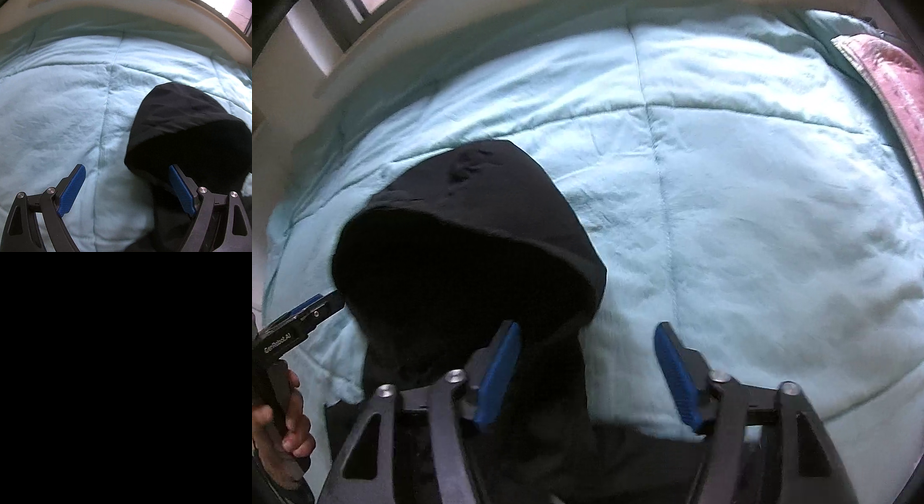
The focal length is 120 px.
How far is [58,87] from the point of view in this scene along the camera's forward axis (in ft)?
0.662

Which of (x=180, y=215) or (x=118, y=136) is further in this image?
(x=118, y=136)

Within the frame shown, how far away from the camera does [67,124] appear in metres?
0.176

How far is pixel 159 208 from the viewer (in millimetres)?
128

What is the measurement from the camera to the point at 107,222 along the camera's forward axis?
12.4 cm

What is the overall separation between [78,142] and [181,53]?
0.402 meters

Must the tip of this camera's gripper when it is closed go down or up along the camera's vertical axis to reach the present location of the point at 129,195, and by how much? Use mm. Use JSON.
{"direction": "down", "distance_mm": 55}

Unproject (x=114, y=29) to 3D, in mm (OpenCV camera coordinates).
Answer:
(-43, -334, 313)

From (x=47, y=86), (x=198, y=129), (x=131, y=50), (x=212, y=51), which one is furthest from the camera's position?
(x=212, y=51)

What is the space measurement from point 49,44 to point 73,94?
297 mm

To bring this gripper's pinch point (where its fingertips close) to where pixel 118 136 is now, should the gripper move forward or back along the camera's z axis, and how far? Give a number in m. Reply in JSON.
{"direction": "forward", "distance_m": 0.054}

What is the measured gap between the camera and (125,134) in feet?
0.609

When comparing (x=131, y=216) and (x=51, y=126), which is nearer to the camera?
(x=131, y=216)

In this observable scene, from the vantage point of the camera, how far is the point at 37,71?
0.715ft

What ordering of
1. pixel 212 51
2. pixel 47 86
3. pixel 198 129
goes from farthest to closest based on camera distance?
pixel 212 51, pixel 47 86, pixel 198 129

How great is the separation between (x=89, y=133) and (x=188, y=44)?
475 millimetres

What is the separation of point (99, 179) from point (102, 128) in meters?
0.077

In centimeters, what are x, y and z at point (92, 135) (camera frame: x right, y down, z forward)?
(-5.1, 1.4, 17.6)

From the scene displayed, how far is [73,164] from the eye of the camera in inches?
6.04

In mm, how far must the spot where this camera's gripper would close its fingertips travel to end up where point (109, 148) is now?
52

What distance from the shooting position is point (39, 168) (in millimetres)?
139

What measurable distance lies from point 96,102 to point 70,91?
59mm

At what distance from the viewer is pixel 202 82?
283 mm

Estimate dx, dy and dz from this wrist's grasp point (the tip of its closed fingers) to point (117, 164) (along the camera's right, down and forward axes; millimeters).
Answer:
(-15, 14, 35)

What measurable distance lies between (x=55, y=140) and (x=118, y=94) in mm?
134

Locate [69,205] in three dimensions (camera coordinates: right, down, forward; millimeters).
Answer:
(-43, 58, 67)

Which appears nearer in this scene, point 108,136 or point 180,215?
point 180,215
